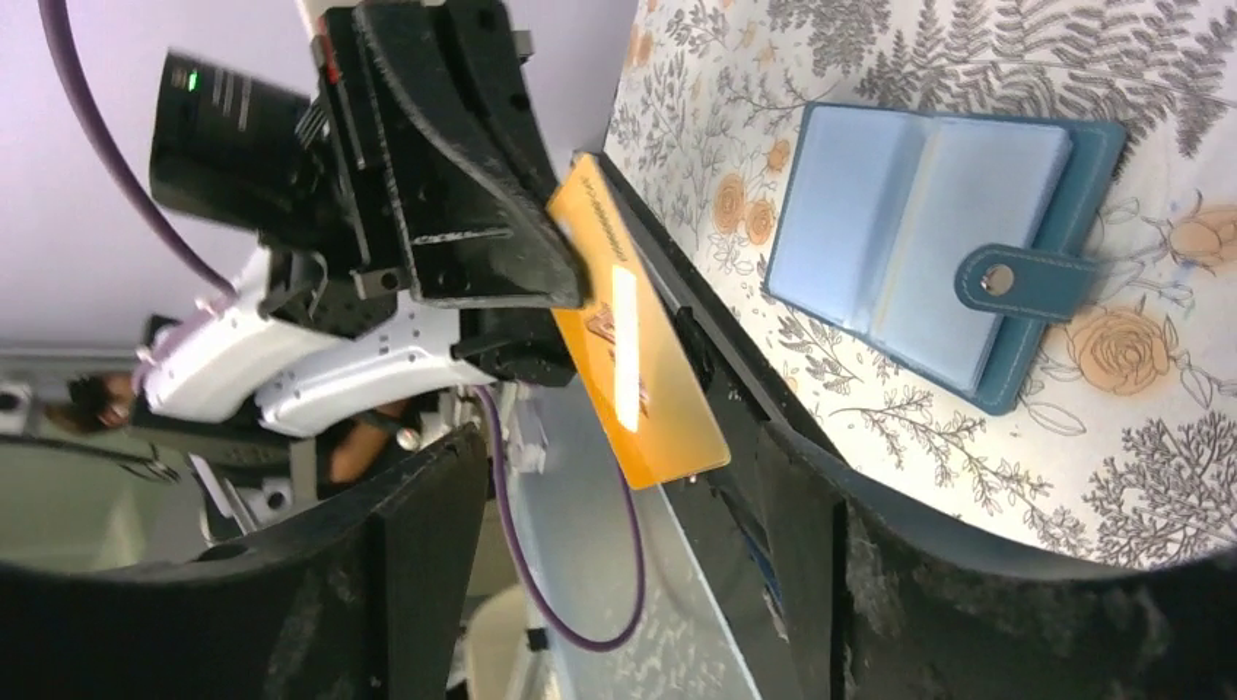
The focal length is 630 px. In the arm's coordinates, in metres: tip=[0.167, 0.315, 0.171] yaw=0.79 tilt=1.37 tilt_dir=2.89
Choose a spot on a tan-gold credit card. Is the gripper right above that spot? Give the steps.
Tan-gold credit card: pixel (625, 346)
Going straight down, the gripper lands at: (1076, 433)
Gap right in the image: about -0.016 m
Gap up in the image: about 0.023 m
Image right, in the arm's axes = (cos(yaw), sin(yaw)) = (cos(0.79), sin(0.79)) = (0.704, 0.710)
Image up, in the arm's axes = (-sin(yaw), cos(yaw)) = (-0.710, 0.704)
Move = gap right * image right + gap up * image up = -0.016 * (0.704, 0.710) + 0.023 * (-0.710, 0.704) = (-0.028, 0.005) m
Target = tip + move = (0.167, 0.315) + (-0.028, 0.005) = (0.139, 0.320) m
Length of the move = sqrt((-0.028)^2 + 0.005^2) = 0.028 m
Lined up (within 0.02 m)? 0.028 >= 0.02, so no
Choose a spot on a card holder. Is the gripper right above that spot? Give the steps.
Card holder: pixel (943, 203)
Going straight down, the gripper lands at: (1076, 433)
Gap right in the image: about -0.034 m
Gap up in the image: about 0.091 m
Image right, in the arm's axes = (cos(yaw), sin(yaw)) = (cos(0.79), sin(0.79)) = (0.704, 0.710)
Image up, in the arm's axes = (-sin(yaw), cos(yaw)) = (-0.710, 0.704)
Move = gap right * image right + gap up * image up = -0.034 * (0.704, 0.710) + 0.091 * (-0.710, 0.704) = (-0.089, 0.040) m
Target = tip + move = (0.167, 0.315) + (-0.089, 0.040) = (0.078, 0.355) m
Length of the move = sqrt((-0.089)^2 + 0.040^2) = 0.098 m
Lined up (within 0.02 m)? 0.098 >= 0.02, so no
